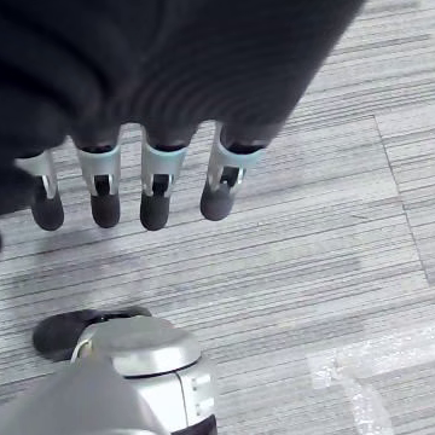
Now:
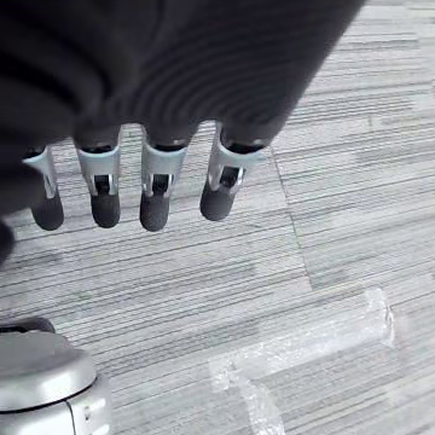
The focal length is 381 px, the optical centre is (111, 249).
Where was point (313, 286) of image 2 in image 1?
[430, 282]
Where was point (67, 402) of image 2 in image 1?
[176, 374]
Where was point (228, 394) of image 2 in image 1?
[330, 392]
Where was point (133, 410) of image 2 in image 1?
[229, 400]
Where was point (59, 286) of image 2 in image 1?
[156, 279]
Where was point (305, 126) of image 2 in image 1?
[418, 106]
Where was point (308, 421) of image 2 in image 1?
[423, 426]
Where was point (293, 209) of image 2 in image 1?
[404, 198]
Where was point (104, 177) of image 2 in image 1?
on the gripper
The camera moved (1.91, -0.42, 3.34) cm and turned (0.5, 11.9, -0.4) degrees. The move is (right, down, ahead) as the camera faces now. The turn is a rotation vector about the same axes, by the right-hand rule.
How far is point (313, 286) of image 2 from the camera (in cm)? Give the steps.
In image 1: (430, 282)
Lens distortion: small
Corrected for the turn = (430, 282) rotated by (-0.5, -11.9, 0.4) degrees = (314, 282)
Disparity in y = 282 - 286 = -4 px, too small to triangulate
Estimated depth ≈ 66.6 cm
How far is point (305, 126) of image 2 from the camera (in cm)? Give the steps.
In image 1: (418, 106)
Lens distortion: small
Corrected for the turn = (418, 106) rotated by (-0.5, -11.9, 0.4) degrees = (305, 129)
Disparity in y = 129 - 126 = 3 px, too small to triangulate
Estimated depth ≈ 72.3 cm
